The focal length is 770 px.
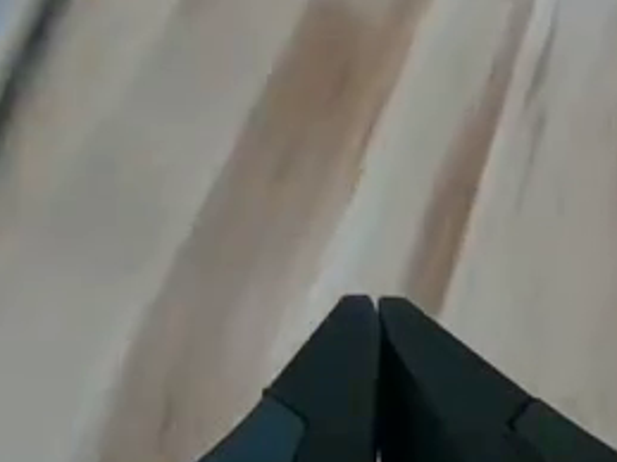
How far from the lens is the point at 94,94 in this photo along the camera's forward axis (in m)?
0.262

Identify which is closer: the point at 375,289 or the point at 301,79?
the point at 375,289

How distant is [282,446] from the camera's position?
64 millimetres

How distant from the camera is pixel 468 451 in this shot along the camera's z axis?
0.066 metres

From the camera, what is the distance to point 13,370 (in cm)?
21.8

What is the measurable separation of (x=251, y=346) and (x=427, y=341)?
6.13 inches

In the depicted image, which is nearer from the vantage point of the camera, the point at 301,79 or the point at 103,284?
the point at 103,284

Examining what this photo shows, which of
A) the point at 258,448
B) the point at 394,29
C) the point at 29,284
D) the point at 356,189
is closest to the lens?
the point at 258,448

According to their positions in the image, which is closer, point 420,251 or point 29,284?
point 29,284

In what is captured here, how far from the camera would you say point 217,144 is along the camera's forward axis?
0.874 ft

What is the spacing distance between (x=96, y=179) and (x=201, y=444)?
0.295ft

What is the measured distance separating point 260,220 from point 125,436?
8.1 centimetres

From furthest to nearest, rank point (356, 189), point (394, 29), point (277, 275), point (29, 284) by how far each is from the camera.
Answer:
point (394, 29)
point (356, 189)
point (277, 275)
point (29, 284)

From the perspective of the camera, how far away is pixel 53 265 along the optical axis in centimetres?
23.4

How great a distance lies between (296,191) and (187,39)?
71mm

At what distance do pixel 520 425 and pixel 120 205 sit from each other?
0.644ft

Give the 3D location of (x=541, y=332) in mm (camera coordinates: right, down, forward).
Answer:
(82, 35, 270)

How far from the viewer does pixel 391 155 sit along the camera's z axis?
284 millimetres

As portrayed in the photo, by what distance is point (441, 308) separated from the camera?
263mm

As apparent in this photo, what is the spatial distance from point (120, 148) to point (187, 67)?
0.042m

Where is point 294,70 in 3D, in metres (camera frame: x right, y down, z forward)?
(-0.005, -0.060, 0.288)

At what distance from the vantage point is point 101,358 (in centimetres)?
22.6

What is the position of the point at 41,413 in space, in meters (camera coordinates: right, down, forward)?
(-0.074, 0.050, 0.216)
